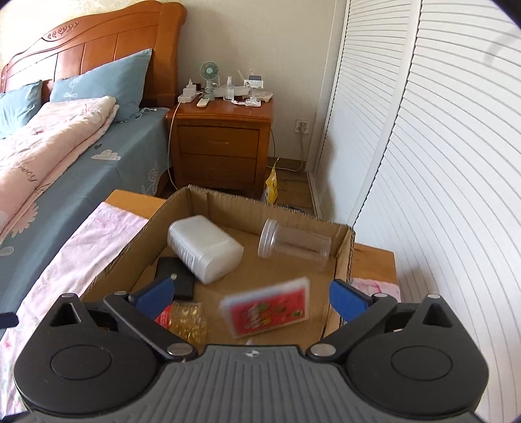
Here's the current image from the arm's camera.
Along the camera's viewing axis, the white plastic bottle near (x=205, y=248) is 28 centimeters out.
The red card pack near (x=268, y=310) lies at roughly 23 centimeters from the camera.
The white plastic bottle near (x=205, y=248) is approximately 6 centimeters in width.
